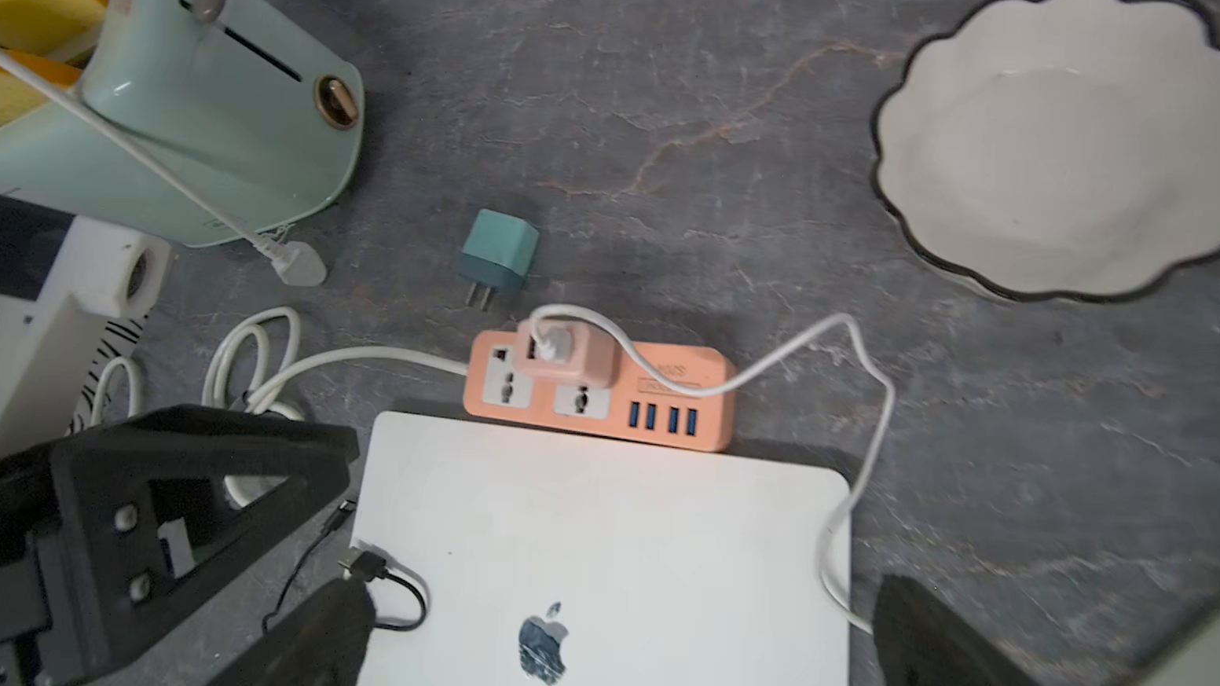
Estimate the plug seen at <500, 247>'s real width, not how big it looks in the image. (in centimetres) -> Just about 4.6 centimetres.
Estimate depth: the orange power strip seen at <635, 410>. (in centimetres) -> Close to 28.0 centimetres.
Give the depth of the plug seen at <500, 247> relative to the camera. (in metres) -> Roughly 0.345 metres from the viewpoint.
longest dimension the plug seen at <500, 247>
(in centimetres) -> Roughly 6.7 centimetres at its longest.
